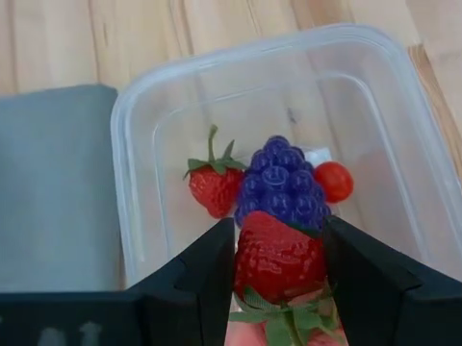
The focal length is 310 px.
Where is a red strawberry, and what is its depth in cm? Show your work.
Position in the image: (278, 258)
Opposite edges: (272, 303), (288, 227)
Span in the image = sqrt((288 - 272)^2 + (303 - 227)^2) = 78 px
True span ≈ 2.4 cm
Depth = focal length * true span / span in the image = 310 * 2.4 / 78 = 9.5 cm
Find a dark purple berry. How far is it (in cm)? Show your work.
Position in the image: (276, 174)
Opposite edges: (262, 178), (288, 178)
Span in the image = 288 - 262 = 26 px
True span ≈ 1.3 cm
Depth = focal length * true span / span in the image = 310 * 1.3 / 26 = 15.5 cm
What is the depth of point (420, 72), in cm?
21.1
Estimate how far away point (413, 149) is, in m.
0.12
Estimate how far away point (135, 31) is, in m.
0.23
